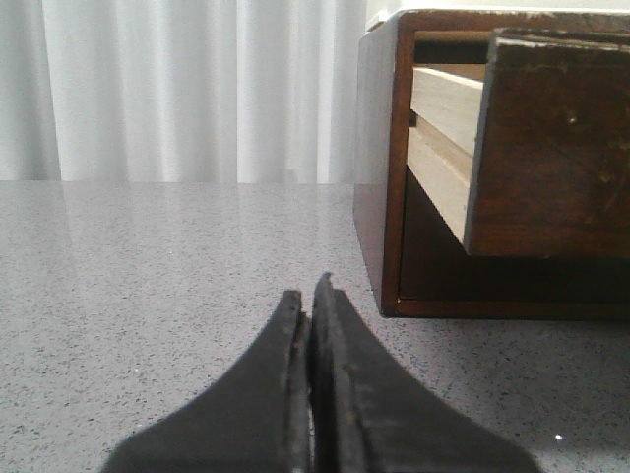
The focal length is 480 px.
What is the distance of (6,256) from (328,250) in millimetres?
309

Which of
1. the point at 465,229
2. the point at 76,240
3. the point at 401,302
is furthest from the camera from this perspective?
the point at 76,240

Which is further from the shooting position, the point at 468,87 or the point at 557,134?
the point at 468,87

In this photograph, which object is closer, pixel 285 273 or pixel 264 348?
pixel 264 348

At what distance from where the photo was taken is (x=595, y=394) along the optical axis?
10.85 inches

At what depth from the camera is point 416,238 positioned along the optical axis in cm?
33.9

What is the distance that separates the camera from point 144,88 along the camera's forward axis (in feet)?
2.397

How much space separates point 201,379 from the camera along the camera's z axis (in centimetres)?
28.3

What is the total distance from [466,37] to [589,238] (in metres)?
0.178

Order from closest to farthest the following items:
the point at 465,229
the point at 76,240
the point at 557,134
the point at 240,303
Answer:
the point at 557,134 → the point at 465,229 → the point at 240,303 → the point at 76,240

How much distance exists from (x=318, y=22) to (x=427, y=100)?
49.0cm

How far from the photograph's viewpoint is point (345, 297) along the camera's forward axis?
4.39 inches

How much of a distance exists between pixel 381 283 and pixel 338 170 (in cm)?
43.8

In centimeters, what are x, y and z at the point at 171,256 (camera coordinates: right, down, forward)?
(-13.9, 4.1, 46.8)

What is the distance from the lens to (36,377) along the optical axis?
11.21 inches

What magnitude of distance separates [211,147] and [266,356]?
0.708 m

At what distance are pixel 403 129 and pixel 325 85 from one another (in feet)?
1.442

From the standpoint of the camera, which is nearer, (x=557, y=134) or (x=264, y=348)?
(x=264, y=348)

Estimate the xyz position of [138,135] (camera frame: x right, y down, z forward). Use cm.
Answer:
(-27.5, -12.3, 75.3)

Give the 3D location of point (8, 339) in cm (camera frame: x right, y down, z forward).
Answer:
(-20.5, 8.3, 32.5)

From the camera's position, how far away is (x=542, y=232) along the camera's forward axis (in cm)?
17.9

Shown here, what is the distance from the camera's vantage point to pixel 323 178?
77.6cm

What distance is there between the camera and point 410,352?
314 millimetres
